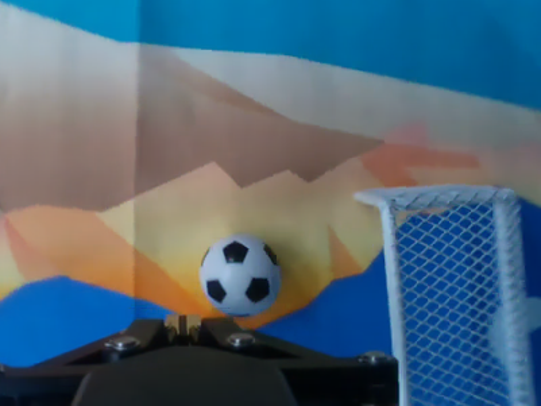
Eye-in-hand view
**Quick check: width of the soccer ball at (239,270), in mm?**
That'd be about 33 mm.

